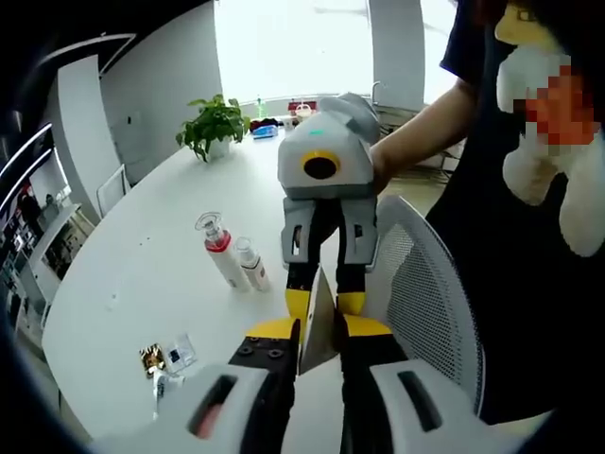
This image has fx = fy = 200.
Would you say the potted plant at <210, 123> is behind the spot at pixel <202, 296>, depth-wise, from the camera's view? Yes.
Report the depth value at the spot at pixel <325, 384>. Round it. Roughly 23 cm.
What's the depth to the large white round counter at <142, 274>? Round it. Roughly 39 cm.
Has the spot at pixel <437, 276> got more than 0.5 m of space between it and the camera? No.
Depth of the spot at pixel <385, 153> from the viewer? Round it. Roughly 24 cm.
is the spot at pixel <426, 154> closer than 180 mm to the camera No.
